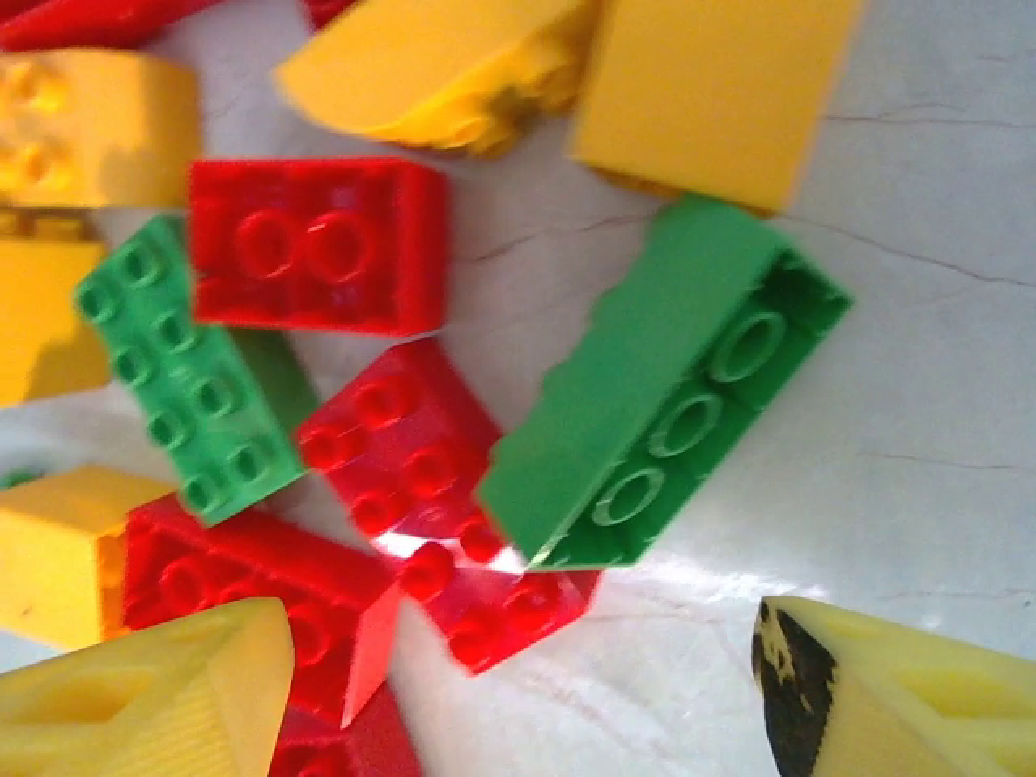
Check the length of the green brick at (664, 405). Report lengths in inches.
2.5

